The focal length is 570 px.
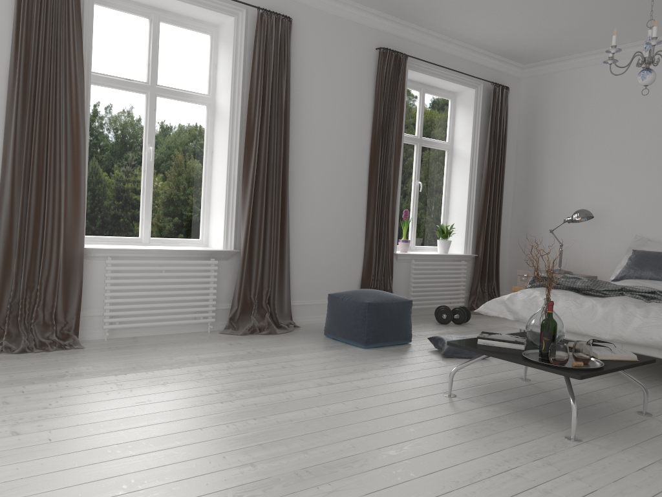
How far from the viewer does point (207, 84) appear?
16.4 ft

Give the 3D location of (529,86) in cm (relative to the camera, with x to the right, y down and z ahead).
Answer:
(245, -200, 708)

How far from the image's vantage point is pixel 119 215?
462 cm

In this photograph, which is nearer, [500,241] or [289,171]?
[289,171]

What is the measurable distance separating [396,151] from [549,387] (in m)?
2.98

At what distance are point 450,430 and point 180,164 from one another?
10.7 feet

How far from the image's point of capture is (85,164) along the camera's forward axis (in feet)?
13.1

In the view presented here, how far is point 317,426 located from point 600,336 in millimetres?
2294

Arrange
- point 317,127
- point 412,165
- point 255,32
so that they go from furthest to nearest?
point 412,165 → point 317,127 → point 255,32

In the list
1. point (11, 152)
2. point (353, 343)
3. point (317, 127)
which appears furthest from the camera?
point (317, 127)

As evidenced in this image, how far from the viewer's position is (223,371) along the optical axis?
354cm

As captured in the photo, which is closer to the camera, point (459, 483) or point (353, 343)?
point (459, 483)

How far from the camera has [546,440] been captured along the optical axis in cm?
269

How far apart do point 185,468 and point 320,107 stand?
12.6ft

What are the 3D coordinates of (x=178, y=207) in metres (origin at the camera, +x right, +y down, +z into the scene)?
(-1.31, -0.35, 4.92)

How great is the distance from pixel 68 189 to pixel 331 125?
2461 millimetres

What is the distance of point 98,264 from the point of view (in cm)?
421

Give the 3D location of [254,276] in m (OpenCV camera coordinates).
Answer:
(-0.65, 0.24, 4.85)

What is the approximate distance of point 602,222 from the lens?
633cm

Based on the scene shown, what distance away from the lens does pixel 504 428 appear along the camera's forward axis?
282 cm

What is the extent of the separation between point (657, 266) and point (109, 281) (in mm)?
4740

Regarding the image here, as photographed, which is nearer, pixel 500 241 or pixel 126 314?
pixel 126 314

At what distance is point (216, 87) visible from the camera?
16.4 feet
